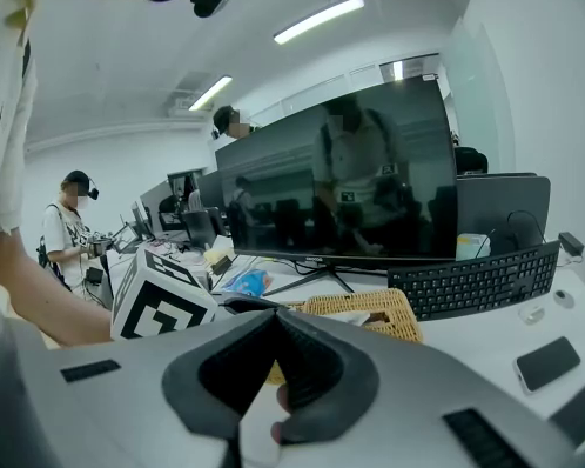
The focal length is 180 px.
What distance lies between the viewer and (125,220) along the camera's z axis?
2736 millimetres

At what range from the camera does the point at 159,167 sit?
3197 millimetres

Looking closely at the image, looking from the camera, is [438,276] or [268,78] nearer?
[438,276]

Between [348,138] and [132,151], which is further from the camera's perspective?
[132,151]

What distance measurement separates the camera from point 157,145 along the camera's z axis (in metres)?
3.092

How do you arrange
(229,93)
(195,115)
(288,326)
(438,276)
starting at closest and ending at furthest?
(288,326), (438,276), (229,93), (195,115)

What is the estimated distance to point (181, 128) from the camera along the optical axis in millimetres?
3443

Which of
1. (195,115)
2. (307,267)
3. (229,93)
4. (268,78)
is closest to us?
(307,267)

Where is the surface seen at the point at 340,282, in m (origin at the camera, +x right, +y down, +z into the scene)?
(0.136, 0.140, 0.495)

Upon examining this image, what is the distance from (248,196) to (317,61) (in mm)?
3026

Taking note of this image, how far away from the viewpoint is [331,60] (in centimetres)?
194.6

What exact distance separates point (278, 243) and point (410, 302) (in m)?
0.345

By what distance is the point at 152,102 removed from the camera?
2.551 metres

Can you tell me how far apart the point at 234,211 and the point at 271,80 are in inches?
128.85

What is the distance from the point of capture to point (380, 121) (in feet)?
0.926

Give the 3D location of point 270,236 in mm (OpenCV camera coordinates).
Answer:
(-62, 9, 501)

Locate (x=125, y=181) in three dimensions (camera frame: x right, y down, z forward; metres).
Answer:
(-3.449, -1.032, 2.666)

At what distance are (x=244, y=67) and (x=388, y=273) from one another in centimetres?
403.7

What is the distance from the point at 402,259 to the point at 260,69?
3.765 meters

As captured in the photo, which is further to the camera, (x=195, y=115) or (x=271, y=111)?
(x=195, y=115)

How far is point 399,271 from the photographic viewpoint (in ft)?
1.001

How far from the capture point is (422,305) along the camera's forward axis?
302 millimetres

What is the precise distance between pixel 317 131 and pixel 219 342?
0.398 metres
